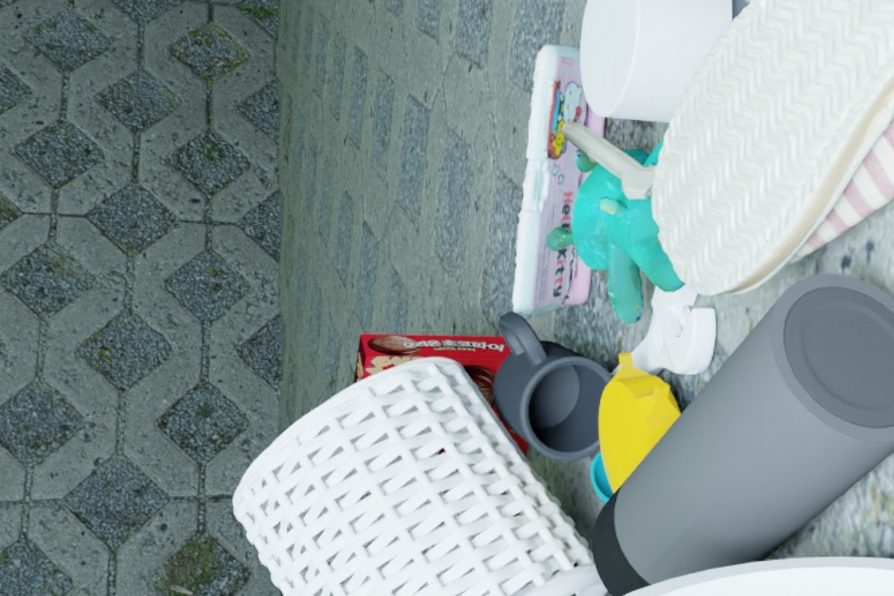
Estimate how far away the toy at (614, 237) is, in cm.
79.8
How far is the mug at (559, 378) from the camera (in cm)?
86.3
